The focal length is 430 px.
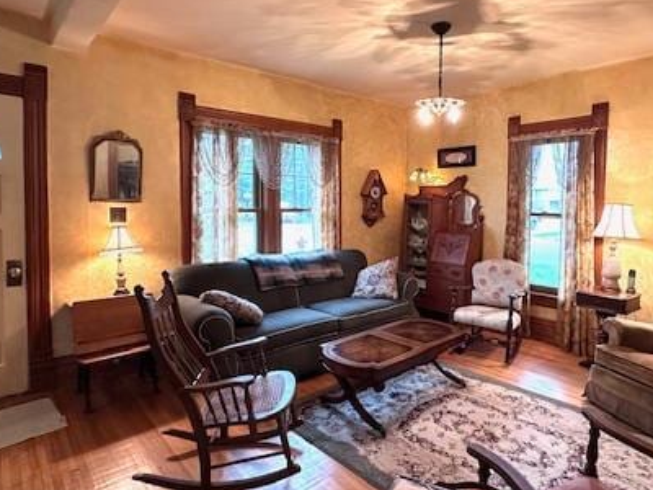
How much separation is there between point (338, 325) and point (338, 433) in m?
1.11

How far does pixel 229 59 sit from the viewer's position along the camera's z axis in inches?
158

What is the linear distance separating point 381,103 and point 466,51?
6.28ft

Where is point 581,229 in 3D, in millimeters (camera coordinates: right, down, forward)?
(2507, -159, 3958)

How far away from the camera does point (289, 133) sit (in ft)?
15.0

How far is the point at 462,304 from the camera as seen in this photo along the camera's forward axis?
14.9 ft

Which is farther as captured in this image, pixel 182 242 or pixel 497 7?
pixel 182 242

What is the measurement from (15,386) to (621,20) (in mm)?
5094

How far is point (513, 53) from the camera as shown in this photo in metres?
3.48

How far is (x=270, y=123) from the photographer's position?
14.5ft

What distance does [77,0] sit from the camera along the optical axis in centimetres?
253

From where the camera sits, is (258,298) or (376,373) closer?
(376,373)

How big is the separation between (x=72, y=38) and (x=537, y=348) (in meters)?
4.81

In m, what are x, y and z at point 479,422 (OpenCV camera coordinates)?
(1.03, 1.17, 2.85)

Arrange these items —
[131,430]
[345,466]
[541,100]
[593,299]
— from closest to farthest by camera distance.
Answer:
[345,466], [131,430], [593,299], [541,100]

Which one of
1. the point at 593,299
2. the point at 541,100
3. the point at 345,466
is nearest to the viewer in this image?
the point at 345,466

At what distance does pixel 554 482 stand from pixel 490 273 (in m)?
2.45

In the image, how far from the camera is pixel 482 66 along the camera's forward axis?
3866 mm

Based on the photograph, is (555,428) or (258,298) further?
(258,298)

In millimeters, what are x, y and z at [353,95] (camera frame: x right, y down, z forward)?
(350, -1824, 5077)

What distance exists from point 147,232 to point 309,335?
1666 mm

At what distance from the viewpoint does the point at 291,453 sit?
2.53 meters

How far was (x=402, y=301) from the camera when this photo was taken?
4.28 m
